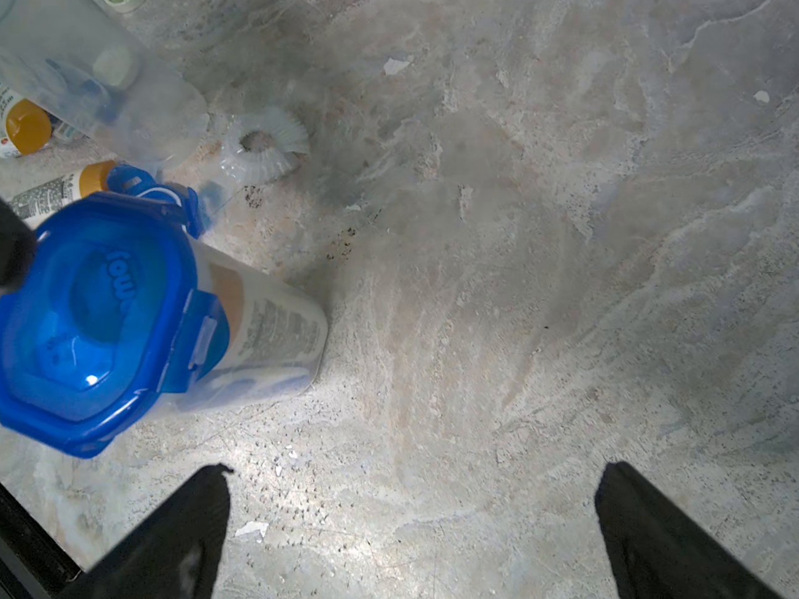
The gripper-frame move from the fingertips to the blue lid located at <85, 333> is 11 cm left, 0 cm up and 5 cm forward.
